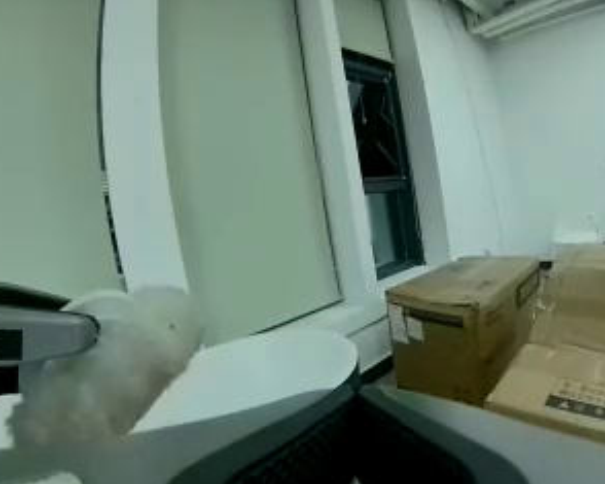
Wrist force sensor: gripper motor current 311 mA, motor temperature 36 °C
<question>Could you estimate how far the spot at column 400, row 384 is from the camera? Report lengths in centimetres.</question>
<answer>About 133.2 centimeters</answer>
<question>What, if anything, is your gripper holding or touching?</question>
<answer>The gripper appears to be touching a fluffy, whitish-beige object.</answer>
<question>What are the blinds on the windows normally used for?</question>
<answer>Blocking light and giving privacy</answer>
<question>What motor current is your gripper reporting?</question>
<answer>311 mA</answer>
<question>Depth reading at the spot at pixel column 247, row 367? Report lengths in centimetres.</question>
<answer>About 98.3 centimeters</answer>
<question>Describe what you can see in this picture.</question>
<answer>A gripper is next to a fluffy pale object by a white round-edged table, with cardboard boxes, covered windows and white walls behind.</answer>
